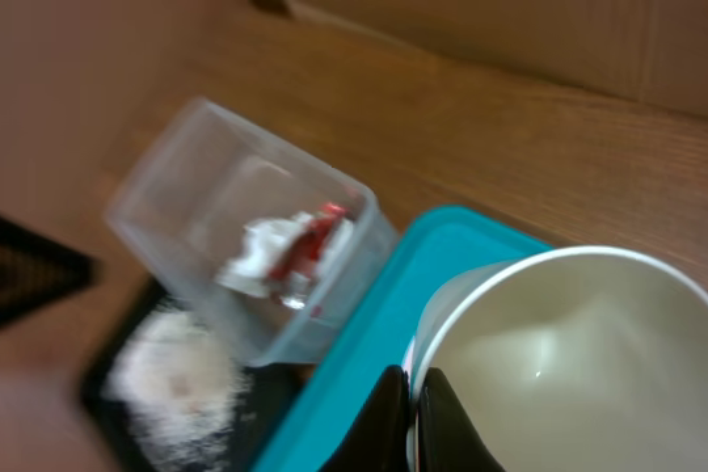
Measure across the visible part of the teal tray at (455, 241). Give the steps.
Physical span ~ 28.5 cm
Edges: (282, 424), (495, 222)
Span in pixels = sqrt((495 - 282)**2 + (424 - 222)**2) = 294 px
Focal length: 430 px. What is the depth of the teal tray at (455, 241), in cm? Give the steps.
Depth = focal length * physical span / span in pixels = 430 * 28.5 / 294 = 41.7 cm
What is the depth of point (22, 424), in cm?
56.2
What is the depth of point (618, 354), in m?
0.119
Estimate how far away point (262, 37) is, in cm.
70.2
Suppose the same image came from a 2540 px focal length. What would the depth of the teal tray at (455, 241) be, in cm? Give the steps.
Depth = focal length * physical span / span in pixels = 2540 * 28.5 / 294 = 246.2 cm
